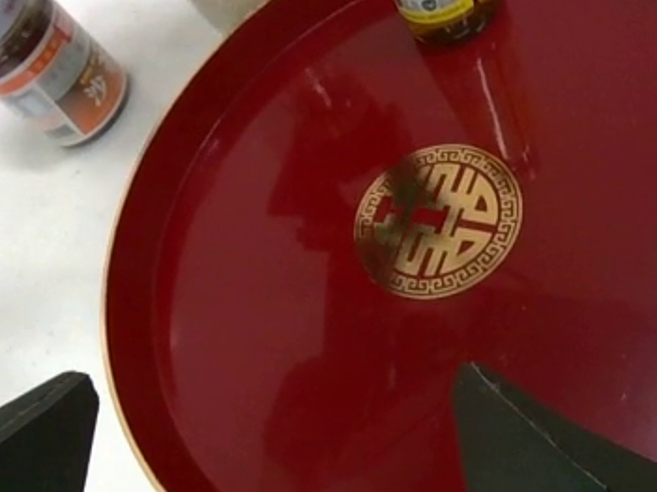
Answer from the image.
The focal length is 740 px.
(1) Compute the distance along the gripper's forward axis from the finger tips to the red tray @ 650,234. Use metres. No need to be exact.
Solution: Close to 0.10 metres.
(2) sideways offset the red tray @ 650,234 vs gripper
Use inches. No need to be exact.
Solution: Around 5 inches right.
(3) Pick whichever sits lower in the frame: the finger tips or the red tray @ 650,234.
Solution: In the frame, the finger tips appear lower than the red tray @ 650,234.
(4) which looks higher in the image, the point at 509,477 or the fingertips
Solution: The fingertips are higher in the image.
